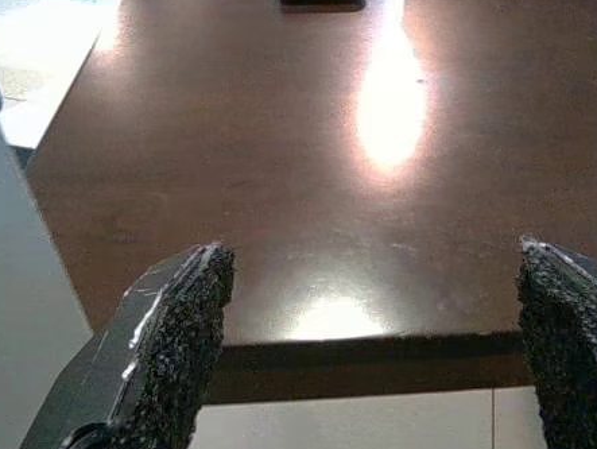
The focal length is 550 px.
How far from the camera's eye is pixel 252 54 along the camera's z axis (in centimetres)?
36.7

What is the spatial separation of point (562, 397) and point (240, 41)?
34.6 centimetres

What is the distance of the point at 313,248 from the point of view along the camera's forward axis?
0.756ft

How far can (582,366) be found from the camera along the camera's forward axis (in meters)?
0.08

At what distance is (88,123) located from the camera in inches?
11.97

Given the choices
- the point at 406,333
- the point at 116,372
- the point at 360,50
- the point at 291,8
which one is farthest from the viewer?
the point at 291,8

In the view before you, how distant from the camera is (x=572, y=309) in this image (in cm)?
8.6

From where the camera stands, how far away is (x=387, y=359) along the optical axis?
0.20 metres

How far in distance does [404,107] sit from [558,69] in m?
0.12

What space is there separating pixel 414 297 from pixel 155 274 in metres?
0.14

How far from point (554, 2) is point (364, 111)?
24.9cm

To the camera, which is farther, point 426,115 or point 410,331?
point 426,115

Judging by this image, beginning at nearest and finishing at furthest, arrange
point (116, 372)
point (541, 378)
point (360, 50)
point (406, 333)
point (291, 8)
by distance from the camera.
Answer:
point (116, 372)
point (541, 378)
point (406, 333)
point (360, 50)
point (291, 8)

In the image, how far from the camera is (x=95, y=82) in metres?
0.34

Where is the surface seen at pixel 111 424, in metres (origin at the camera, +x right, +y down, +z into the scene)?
(-0.022, 0.024, 0.067)

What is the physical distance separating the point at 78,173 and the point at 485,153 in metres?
0.21

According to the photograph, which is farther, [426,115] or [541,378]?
[426,115]

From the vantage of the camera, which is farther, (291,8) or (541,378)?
(291,8)

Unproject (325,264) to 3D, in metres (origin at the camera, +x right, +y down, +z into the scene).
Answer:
(0.011, 0.017, 0.224)

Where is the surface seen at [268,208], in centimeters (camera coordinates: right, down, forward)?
(-1.3, -0.7, 24.9)

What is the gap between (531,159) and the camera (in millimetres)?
274

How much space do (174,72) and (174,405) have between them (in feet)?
0.99

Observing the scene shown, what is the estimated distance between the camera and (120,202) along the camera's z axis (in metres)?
0.25
